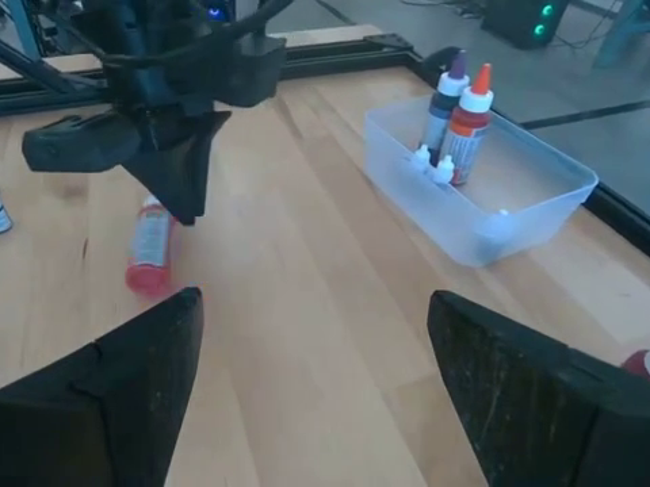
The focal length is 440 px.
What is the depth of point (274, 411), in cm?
28.6
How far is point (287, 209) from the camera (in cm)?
43.7
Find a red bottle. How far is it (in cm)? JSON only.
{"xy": [148, 253], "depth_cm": 35.1}
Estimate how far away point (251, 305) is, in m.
0.35
